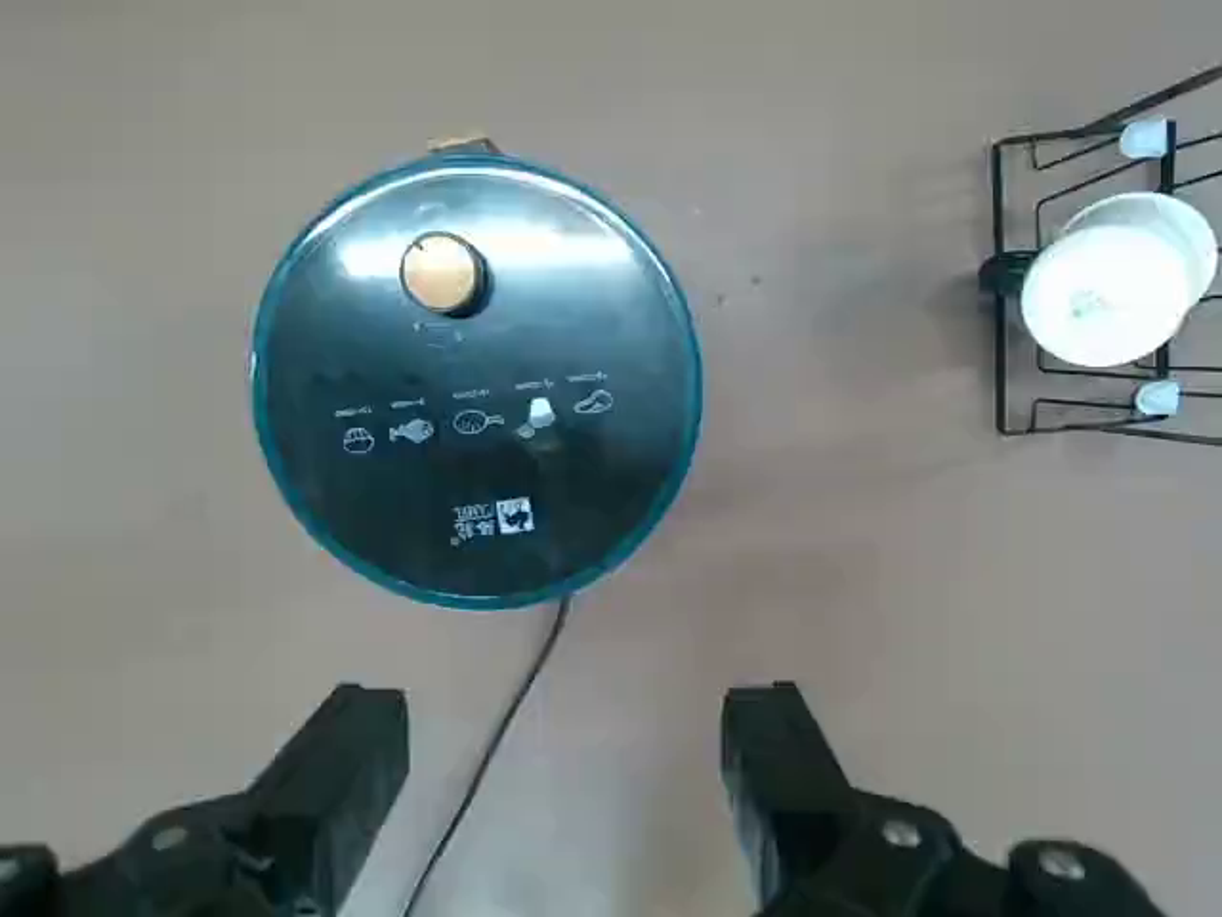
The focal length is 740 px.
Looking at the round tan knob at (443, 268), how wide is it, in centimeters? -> Just about 3.4 cm.
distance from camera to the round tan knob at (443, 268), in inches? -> 12.2 in, roughly.
